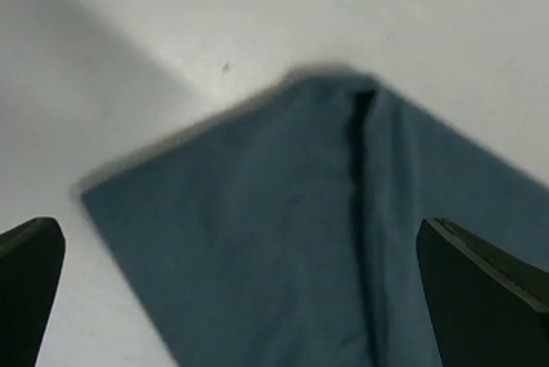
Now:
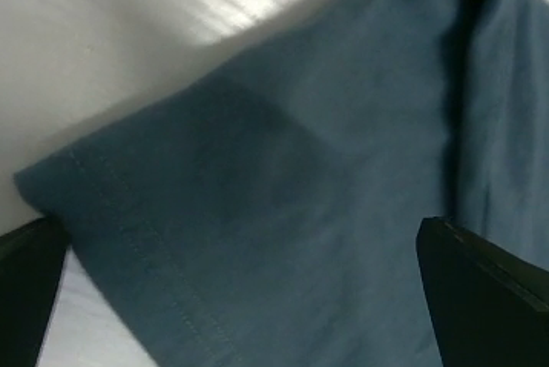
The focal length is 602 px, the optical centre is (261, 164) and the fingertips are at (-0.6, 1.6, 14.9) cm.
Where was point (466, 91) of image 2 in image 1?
[363, 160]
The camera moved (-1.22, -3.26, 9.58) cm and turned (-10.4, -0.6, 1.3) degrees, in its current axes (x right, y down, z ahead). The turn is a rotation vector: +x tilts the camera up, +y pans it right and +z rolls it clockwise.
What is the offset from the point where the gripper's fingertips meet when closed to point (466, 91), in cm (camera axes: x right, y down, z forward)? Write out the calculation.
Match in image 1: (363, 160)
Lens distortion: small
With the camera's turn undone = (363, 160) rotated by (10.4, 0.6, -1.3) degrees = (370, 47)
Parallax in x = 370 - 466 = -96 px
Pixels from centre = 370 - 261 = 109 px
Depth = (focal length * move right - pixels from centre * move ahead) / parallax = (602 * (-1.22) - 109 * 9.58) / (-96) = (-734.44 - 1044.22) / (-96) = -1778.66 / (-96) = 18.5 cm
Right of the camera = (x - centre x) * depth / focal length = (466 - 261) * 18.5 / 602 = 6.3 cm
Down from the camera = (y - centre y) * depth / focal length = (91 - 164) * 18.5 / 602 = -2.2 cm
Offset = (right, down, depth) - fingertips = (6.3, -2.2, 18.5) - (-0.6, 1.6, 14.9) = (6.9, -3.8, 3.6) cm
Between the fingers? no
